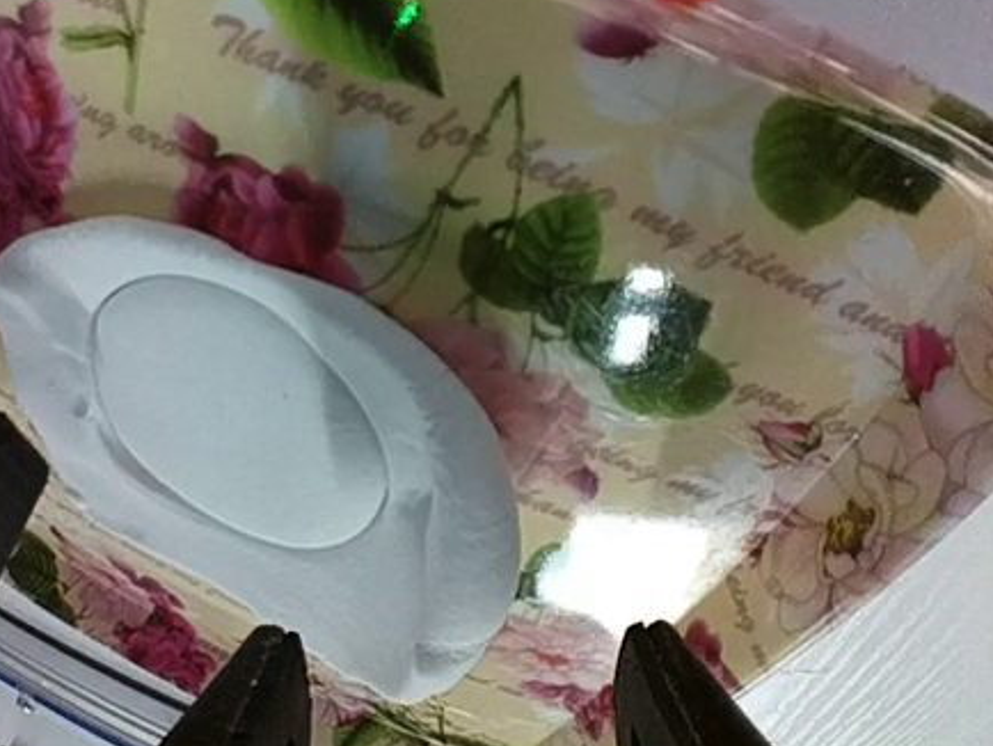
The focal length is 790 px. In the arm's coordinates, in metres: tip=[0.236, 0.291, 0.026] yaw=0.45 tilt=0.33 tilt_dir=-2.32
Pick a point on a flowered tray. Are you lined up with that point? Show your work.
Flowered tray: at (763, 298)
Where the gripper would land: (521, 554)
Gap right in the image: about 0.024 m
Gap up in the image: about 0.044 m
Image right, in the arm's axes = (cos(yaw), sin(yaw)) = (cos(0.45), sin(0.45)) = (0.900, 0.435)
Image up, in the arm's axes = (-sin(yaw), cos(yaw)) = (-0.435, 0.900)
Move = gap right * image right + gap up * image up = 0.024 * (0.900, 0.435) + 0.044 * (-0.435, 0.900) = (0.002, 0.050) m
Goal = tip + move = (0.236, 0.291) + (0.002, 0.050) = (0.238, 0.341) m
Length of the move = sqrt(0.002^2 + 0.050^2) = 0.050 m
Lined up (within 0.02 m)? 0.050 >= 0.02, so no
